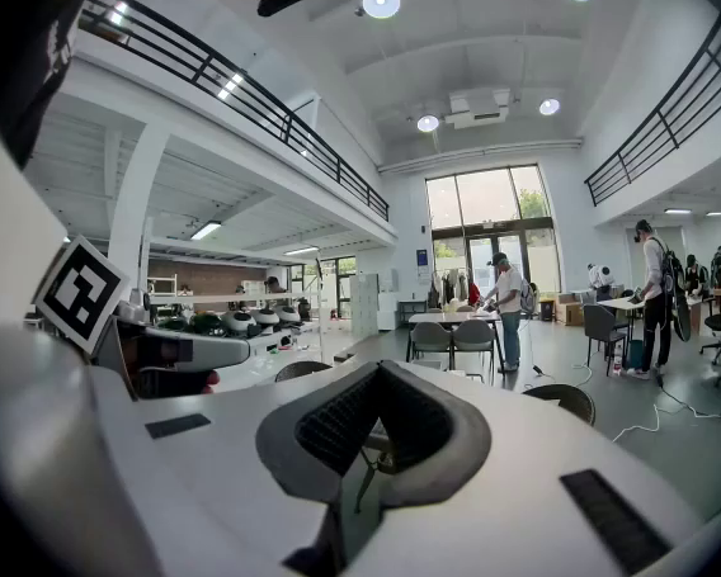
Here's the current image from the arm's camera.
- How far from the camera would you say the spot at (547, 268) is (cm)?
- 372.2 centimeters
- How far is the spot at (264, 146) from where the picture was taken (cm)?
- 164.6 centimeters
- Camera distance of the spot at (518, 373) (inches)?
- 72.5 inches
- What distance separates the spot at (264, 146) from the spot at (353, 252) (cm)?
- 465.6 centimeters
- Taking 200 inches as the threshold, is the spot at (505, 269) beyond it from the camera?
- nope
